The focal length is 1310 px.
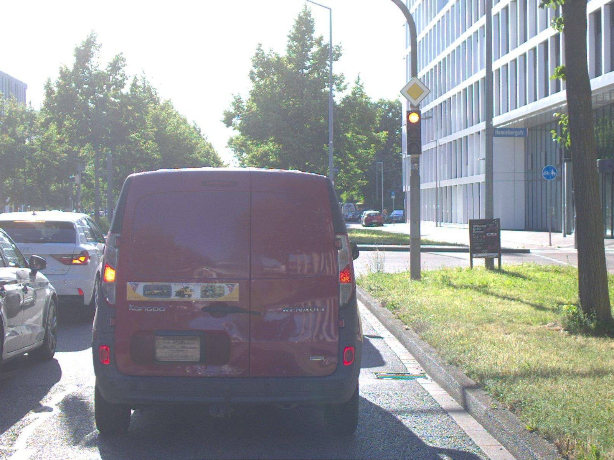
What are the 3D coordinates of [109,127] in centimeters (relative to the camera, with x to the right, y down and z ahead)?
(-1028, -530, 6848)

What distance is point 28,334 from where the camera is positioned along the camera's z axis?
1122 cm

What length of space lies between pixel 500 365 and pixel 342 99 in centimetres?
5591

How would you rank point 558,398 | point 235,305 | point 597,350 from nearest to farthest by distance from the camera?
1. point 235,305
2. point 558,398
3. point 597,350

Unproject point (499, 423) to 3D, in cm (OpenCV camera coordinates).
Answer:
(132, 132, 903)

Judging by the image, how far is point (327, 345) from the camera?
8.26m

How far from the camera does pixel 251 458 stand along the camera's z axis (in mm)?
8017

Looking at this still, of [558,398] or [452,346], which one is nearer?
[558,398]

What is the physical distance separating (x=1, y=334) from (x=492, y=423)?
386 centimetres

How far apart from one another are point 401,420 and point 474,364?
2.18m

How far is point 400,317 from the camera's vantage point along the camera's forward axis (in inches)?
671

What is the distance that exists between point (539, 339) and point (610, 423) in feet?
17.5

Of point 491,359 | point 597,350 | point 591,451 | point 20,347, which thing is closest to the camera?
point 591,451

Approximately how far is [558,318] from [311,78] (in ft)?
173

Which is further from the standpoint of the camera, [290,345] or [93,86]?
[93,86]

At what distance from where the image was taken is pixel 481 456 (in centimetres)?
826

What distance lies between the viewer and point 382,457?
8230 mm

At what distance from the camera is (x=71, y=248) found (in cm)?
1651

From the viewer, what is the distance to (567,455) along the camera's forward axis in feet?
25.1

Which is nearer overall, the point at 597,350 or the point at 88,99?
the point at 597,350

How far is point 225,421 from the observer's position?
8062 millimetres

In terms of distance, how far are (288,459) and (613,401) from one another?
269 cm

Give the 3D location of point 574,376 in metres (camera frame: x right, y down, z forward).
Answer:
(2.19, 1.19, 10.83)
